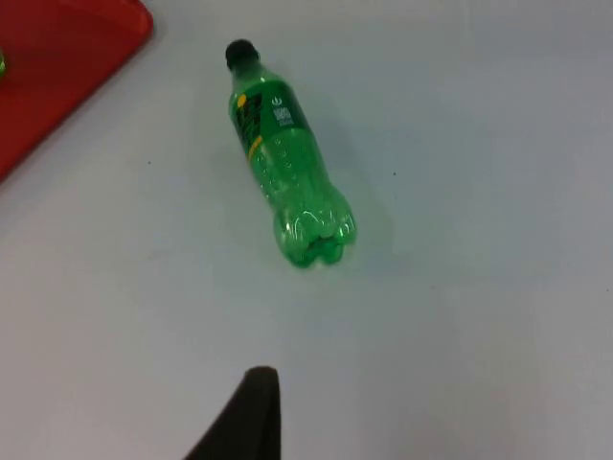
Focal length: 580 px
Determine whether the tray near (57,67) is positioned at a distance of less than 30 centimeters from the camera. (Y/N)
Answer: N
How far does the tray near (57,67) sit from the surface at (70,113) (centimeters)?
Answer: 6.5 centimeters
Need depth of the surface at (325,179) from the camera. Use centimeters.
Answer: 44.1 centimeters
In three-dimensional space, how far apart are the surface at (520,289) and the surface at (427,444) (centimeters)?
Answer: 13.3 centimeters
Where along the depth axis is the surface at (70,113), counting from the camera (centimeters)?
Answer: 55.5 centimeters
How far does the camera sit from the surface at (373,215) (centimeters)?
Answer: 47.1 centimeters
Please give distance of the surface at (483,406) from the surface at (373,215). Use centimeters.
Answer: 16.8 centimeters
Please report the distance between the lens and the surface at (601,163). Use centimeters.
Answer: 47.8 centimeters
